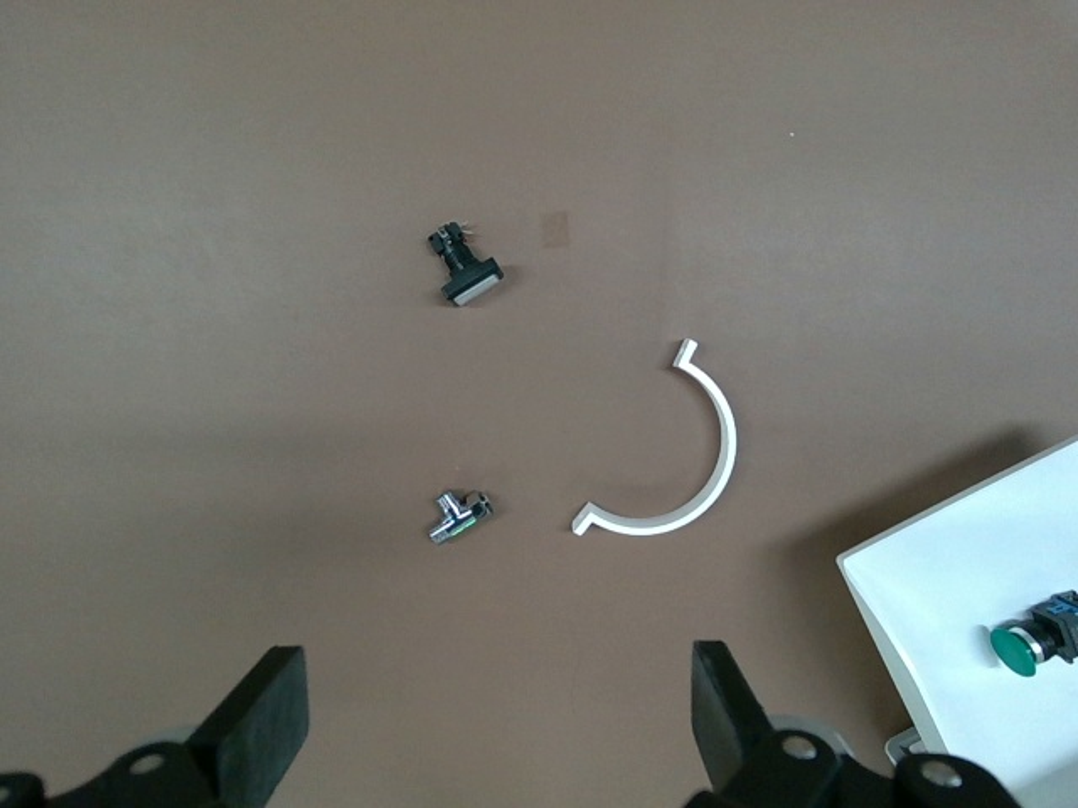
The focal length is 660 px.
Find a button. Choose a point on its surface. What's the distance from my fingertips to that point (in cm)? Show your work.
Where the fingertips would meet: pixel (503, 657), depth: about 16.4 cm
Button: pixel (1031, 640), depth: about 49.5 cm
Forward = object depth - fingertip depth = 49.5 - 16.4 = 33.1 cm
Right of the fingertips: about 38.3 cm
Down from the fingertips: about 11.3 cm
Distance = sqrt(forward^2 + right^2 + down^2) = sqrt(33.1^2 + 38.3^2 + 11.3^2) = 51.9 cm
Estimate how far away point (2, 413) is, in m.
0.574
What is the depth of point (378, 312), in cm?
56.4
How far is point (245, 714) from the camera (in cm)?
11.9
